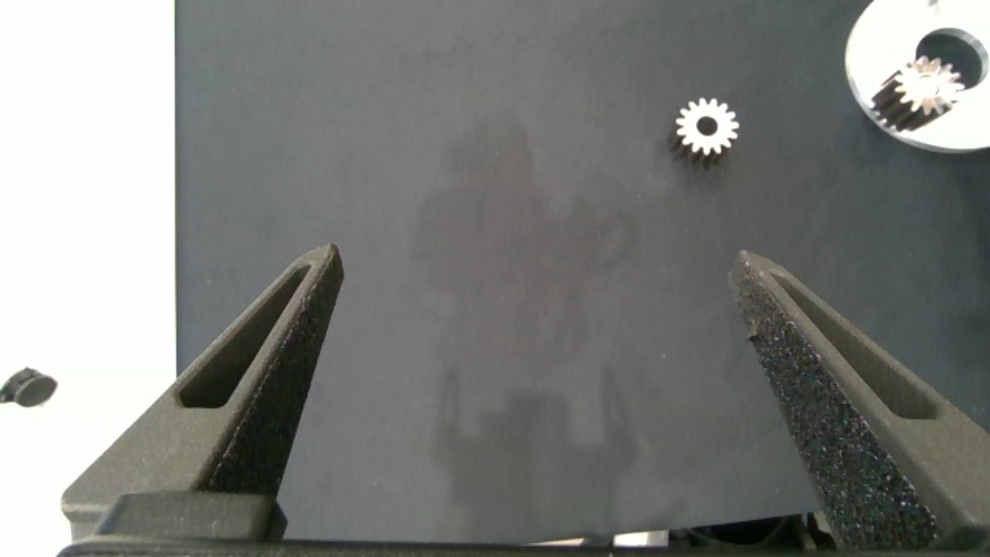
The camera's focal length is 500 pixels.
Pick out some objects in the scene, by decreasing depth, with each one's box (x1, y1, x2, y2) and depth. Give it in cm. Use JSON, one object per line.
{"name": "small metal gear", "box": [671, 97, 739, 166], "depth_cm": 36.3}
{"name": "small metal gear", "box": [872, 57, 965, 132], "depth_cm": 32.5}
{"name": "black plastic part", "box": [62, 246, 343, 540], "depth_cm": 7.3}
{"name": "black plastic part", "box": [732, 252, 990, 549], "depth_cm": 7.1}

